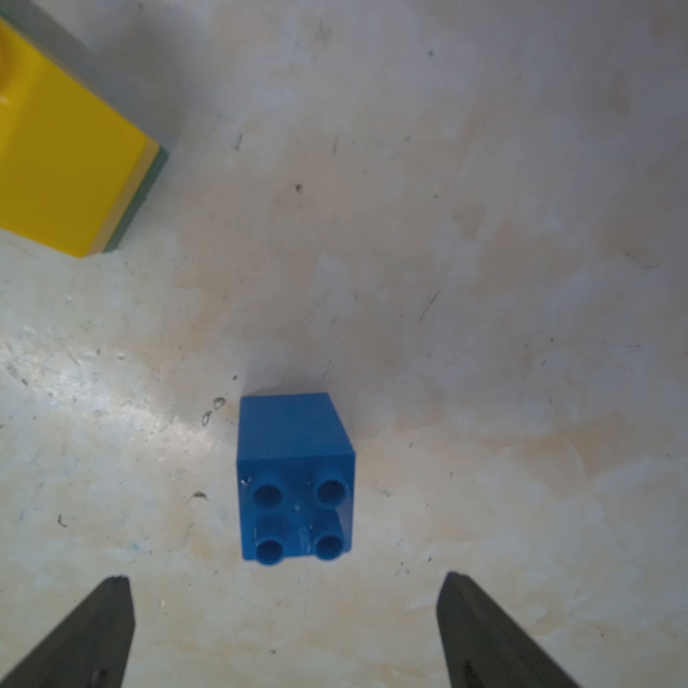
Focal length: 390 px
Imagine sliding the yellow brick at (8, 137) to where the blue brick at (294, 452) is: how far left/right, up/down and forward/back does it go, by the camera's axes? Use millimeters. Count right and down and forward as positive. (56, 63, 24)
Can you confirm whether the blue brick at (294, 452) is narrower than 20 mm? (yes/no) no
